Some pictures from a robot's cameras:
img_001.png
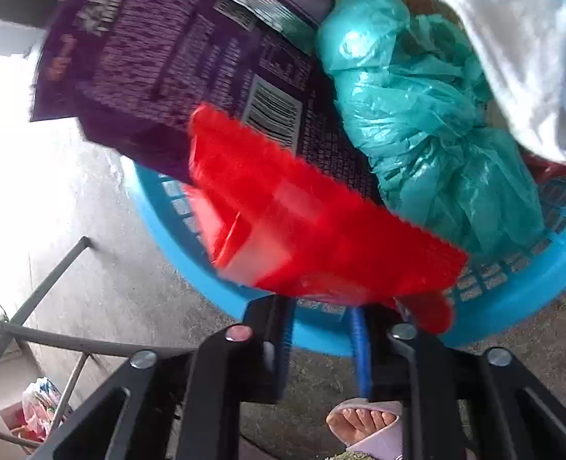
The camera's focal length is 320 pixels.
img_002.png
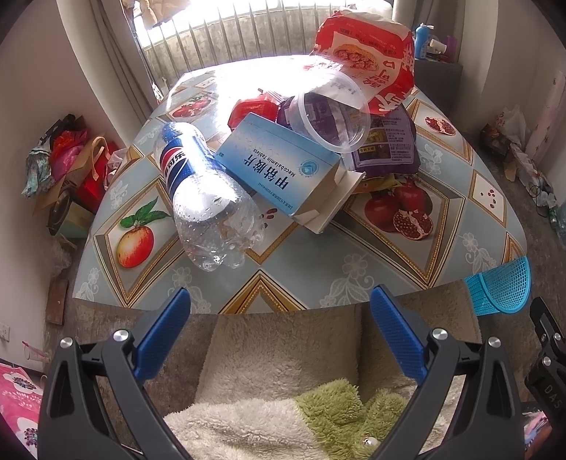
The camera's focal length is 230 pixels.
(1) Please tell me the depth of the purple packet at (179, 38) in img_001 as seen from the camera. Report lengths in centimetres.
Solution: 9.0 centimeters
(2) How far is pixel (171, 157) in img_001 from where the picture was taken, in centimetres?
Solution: 9.9 centimeters
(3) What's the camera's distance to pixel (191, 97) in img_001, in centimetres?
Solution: 9.6 centimeters
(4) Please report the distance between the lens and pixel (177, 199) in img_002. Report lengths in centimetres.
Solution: 16.7 centimeters
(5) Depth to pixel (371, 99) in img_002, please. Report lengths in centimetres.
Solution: 21.2 centimeters
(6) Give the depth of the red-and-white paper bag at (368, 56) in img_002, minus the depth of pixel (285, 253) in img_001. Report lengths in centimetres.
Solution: 17.3 centimeters
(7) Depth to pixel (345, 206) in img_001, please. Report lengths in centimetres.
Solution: 6.4 centimeters
